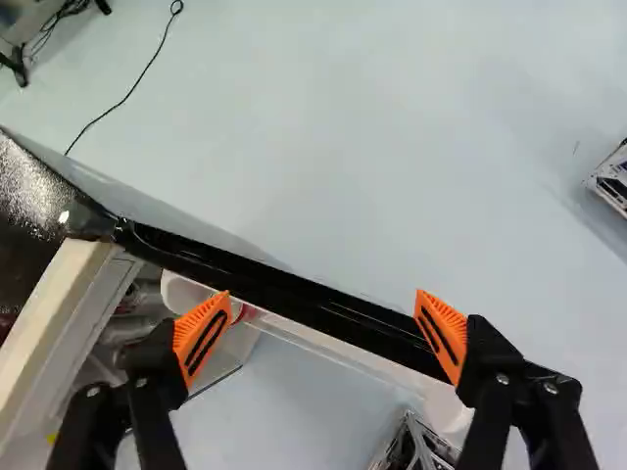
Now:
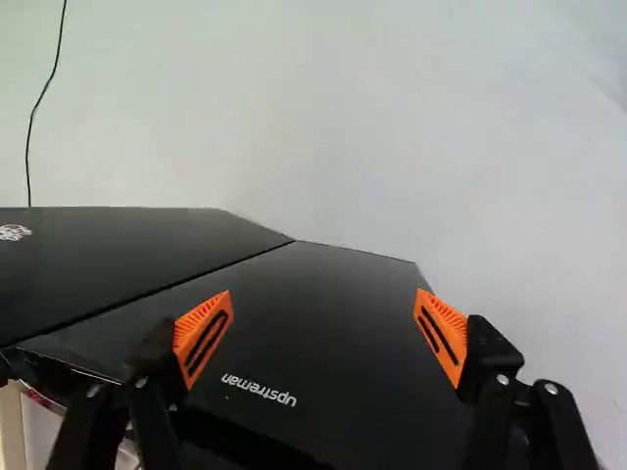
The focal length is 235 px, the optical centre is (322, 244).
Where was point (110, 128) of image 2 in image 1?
[156, 154]
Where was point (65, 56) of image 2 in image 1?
[137, 95]
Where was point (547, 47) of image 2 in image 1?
[509, 162]
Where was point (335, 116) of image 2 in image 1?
[350, 180]
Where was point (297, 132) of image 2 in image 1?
[317, 187]
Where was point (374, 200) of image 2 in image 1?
[373, 249]
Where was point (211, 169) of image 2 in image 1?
[236, 202]
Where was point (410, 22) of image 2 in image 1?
[413, 131]
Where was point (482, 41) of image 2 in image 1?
[462, 152]
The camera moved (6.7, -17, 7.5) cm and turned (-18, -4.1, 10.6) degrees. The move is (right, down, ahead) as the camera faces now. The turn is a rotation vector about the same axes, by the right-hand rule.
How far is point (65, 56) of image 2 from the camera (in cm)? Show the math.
In image 1: (137, 95)
Lens distortion: too large to triangulate
Estimated depth: about 116.3 cm
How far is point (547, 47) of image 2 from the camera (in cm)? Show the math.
In image 1: (509, 162)
Lens distortion: too large to triangulate
Estimated depth: about 68.8 cm
